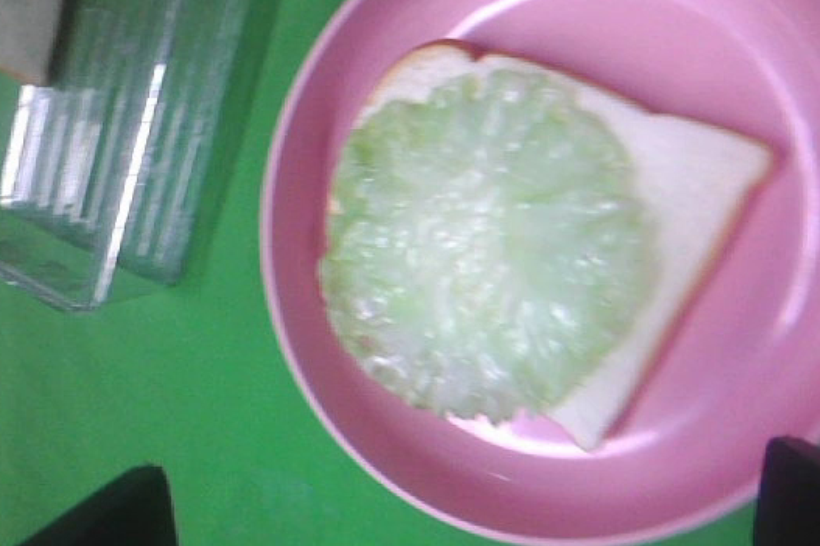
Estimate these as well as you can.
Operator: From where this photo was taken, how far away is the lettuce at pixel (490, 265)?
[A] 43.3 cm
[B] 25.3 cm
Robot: B
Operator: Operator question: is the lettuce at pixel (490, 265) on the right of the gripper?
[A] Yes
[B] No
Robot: A
